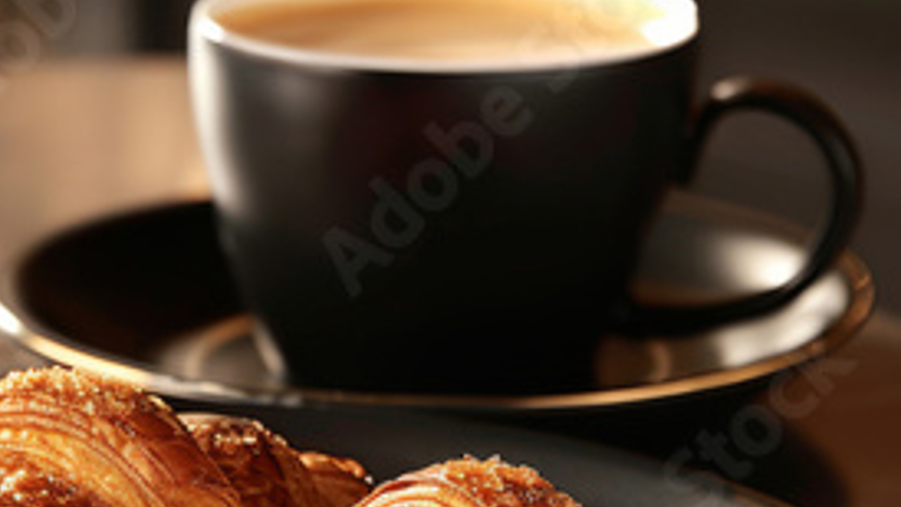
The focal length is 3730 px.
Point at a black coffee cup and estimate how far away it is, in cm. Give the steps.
Location: (465, 162)
Edges: (208, 156), (859, 176)
Size in pixels = sqrt((859 - 208)^2 + (176 - 156)^2) = 651 px
Real size: about 10.9 cm
Depth = focal length * real size / size in pixels = 3730 * 10.9 / 651 = 62.5 cm
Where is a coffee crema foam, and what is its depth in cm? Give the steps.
Location: (455, 24)
Edges: (218, 21), (669, 24)
Size in pixels = sqrt((669 - 218)^2 + (24 - 21)^2) = 451 px
Real size: about 8.2 cm
Depth = focal length * real size / size in pixels = 3730 * 8.2 / 451 = 67.8 cm
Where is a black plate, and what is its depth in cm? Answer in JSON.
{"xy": [215, 350], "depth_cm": 65.9}
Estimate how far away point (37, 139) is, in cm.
80.1
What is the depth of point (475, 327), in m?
0.622
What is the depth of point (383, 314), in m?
0.620
